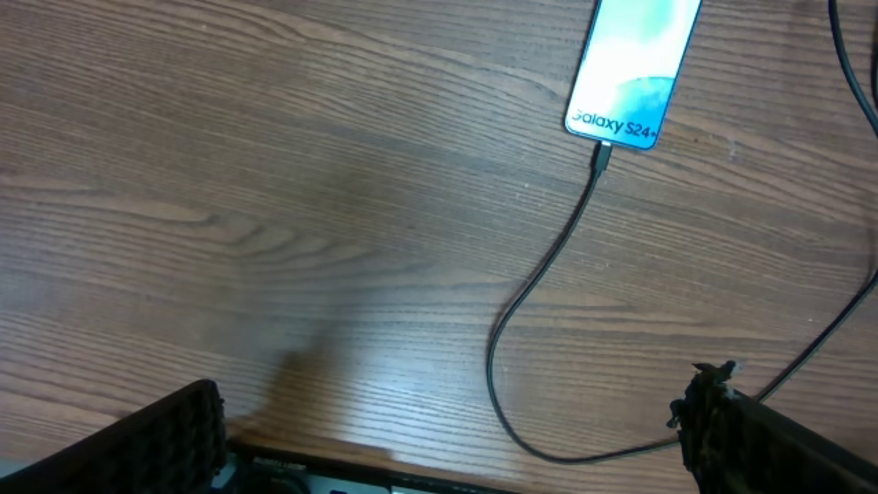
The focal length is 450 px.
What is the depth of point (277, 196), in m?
0.36
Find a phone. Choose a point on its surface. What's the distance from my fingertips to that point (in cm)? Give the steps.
Where the fingertips would meet: at (436, 406), depth: about 9.5 cm
Phone: at (641, 28), depth: about 33.1 cm
Forward = object depth - fingertip depth = 33.1 - 9.5 = 23.6 cm
Right of the fingertips: about 15.1 cm
Down from the fingertips: about -19.8 cm
Distance = sqrt(forward^2 + right^2 + down^2) = sqrt(23.6^2 + 15.1^2 + (-19.8)^2) = 34.3 cm
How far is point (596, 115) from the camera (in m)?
0.34
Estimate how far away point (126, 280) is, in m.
0.37
